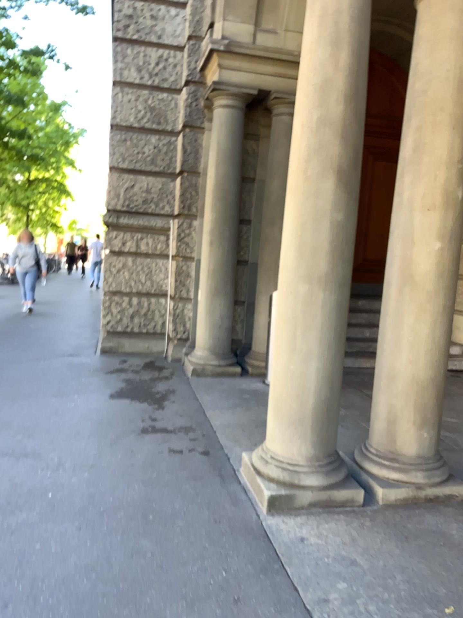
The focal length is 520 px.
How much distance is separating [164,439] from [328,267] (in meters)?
1.85

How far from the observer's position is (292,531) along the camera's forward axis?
2641 millimetres

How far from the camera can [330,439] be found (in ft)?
10.0

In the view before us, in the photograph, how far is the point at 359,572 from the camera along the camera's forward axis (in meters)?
2.33

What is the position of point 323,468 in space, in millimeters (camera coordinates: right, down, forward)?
(520, 923, 2984)

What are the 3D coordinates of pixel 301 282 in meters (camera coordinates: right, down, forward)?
(0.38, -0.13, 2.84)

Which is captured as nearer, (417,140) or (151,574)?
(151,574)

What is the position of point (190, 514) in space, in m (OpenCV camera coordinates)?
(-0.22, 1.10, 2.77)

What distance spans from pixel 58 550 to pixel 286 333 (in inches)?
61.6

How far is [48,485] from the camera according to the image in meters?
3.01

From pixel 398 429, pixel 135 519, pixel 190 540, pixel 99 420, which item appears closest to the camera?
pixel 190 540

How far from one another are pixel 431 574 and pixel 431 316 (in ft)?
4.38

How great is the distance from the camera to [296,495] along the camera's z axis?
2896 mm

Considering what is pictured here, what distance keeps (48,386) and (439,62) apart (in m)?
4.16

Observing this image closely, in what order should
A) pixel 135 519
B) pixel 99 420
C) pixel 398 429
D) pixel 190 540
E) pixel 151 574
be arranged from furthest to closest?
pixel 99 420 → pixel 398 429 → pixel 135 519 → pixel 190 540 → pixel 151 574

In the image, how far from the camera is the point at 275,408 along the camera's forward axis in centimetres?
303

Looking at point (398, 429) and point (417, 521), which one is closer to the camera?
point (417, 521)

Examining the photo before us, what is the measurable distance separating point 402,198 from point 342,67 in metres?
0.80

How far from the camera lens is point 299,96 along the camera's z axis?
110 inches

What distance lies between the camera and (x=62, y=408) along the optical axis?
439cm

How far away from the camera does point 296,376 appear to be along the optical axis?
2889 millimetres

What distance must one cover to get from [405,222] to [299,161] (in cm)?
74

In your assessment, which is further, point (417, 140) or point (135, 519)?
point (417, 140)
